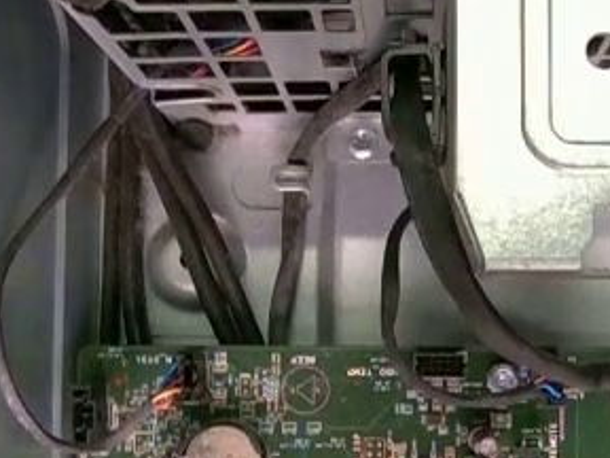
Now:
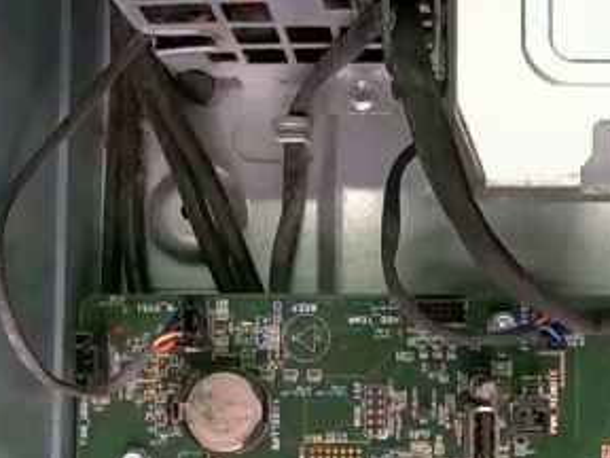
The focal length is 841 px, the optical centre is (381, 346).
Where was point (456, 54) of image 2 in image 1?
[455, 129]
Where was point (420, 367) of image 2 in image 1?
[419, 420]
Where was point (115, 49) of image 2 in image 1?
[114, 102]
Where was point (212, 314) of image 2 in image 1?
[211, 366]
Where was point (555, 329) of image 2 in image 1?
[554, 387]
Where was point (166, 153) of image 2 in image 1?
[165, 203]
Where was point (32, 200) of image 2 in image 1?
[31, 256]
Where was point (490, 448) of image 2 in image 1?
out of view
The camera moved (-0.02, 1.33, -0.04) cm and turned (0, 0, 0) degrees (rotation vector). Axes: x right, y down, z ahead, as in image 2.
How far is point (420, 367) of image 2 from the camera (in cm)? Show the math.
Same point in image 1: (419, 420)
Lens distortion: small
Corrected for the turn = (419, 420) rotated by (0, 0, 0) degrees = (419, 420)
Disparity in y = 420 - 367 = 53 px
Pixels from centre = 420 - 346 = 74 px
Depth = (focal length * move down - pixels from centre * move ahead) / disparity = (841 * 1.33 - 74 * (-0.04)) / 53 = (1118.53 - (-2.96)) / 53 = 1121.49 / 53 = 21.2 cm
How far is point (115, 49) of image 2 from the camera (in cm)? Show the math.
Same point in image 1: (114, 102)
Lens distortion: small
Corrected for the turn = (114, 102) rotated by (0, 0, 0) degrees = (114, 102)
Disparity in y = 102 - 49 = 53 px
Pixels from centre = 102 - 346 = -244 px
Depth = (focal length * move down - pixels from centre * move ahead) / disparity = (841 * 1.33 - (-244) * (-0.04)) / 53 = (1118.53 - 9.76) / 53 = 1108.77 / 53 = 20.9 cm
